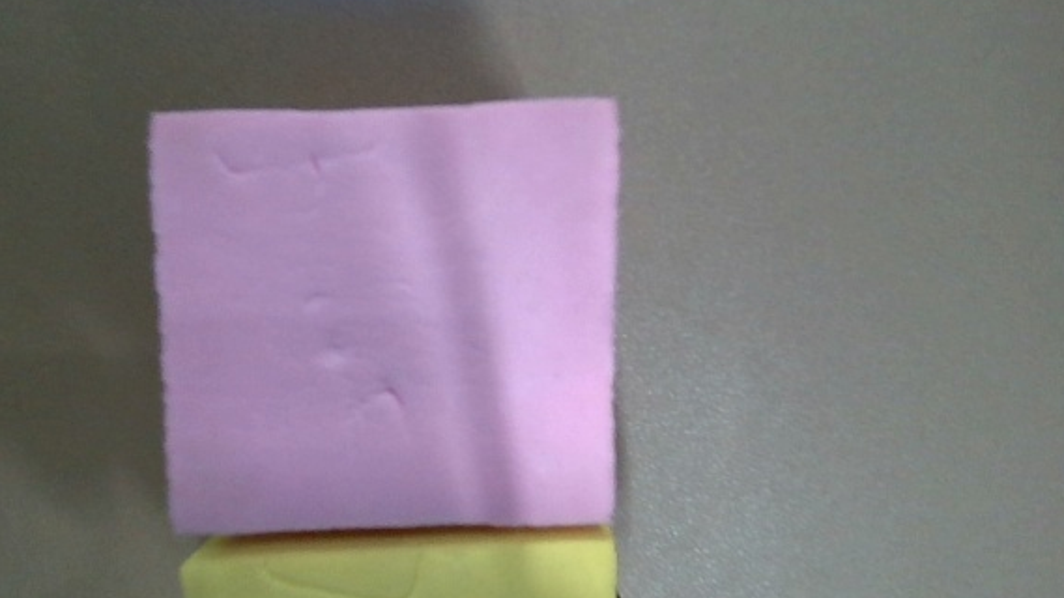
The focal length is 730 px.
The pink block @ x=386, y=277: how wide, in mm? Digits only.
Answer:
60
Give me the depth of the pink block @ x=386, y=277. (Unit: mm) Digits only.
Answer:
96
